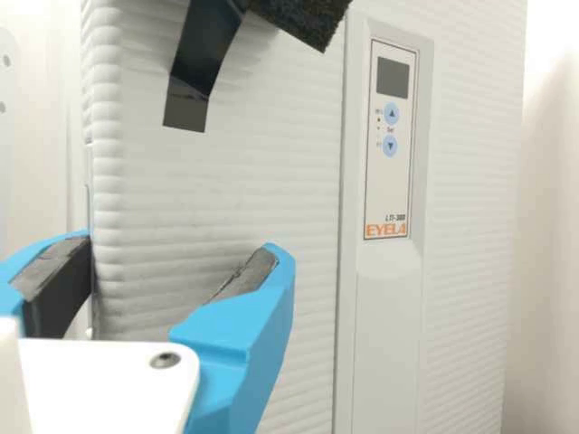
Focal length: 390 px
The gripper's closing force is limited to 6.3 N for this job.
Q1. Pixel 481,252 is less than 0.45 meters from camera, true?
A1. Yes.

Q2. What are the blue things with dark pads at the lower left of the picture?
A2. Gripper fingers

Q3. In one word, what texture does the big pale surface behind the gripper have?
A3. Ribbed

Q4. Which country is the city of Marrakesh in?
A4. Marrakesh is in Morocco.

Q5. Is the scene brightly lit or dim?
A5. It is brightly lit, with the right side looking almost washed out.

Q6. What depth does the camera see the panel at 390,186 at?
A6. 0.216 meters.

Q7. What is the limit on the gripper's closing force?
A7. The closing force is limited to 6.3 N.

